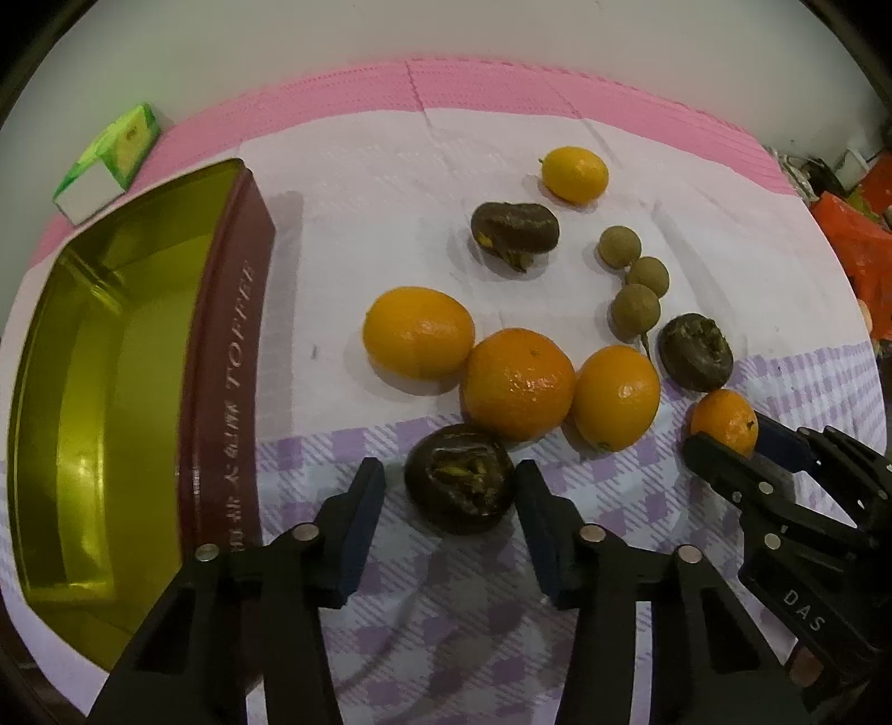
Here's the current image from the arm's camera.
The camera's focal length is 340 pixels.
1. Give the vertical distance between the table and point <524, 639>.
0.0 cm.
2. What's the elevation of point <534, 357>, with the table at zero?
3.1 cm.
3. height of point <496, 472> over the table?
1.8 cm.
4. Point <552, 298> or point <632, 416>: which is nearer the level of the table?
Point <552, 298>.
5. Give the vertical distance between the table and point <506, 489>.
1.7 cm.
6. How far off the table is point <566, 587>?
5.8 cm.
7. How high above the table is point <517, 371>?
3.2 cm.
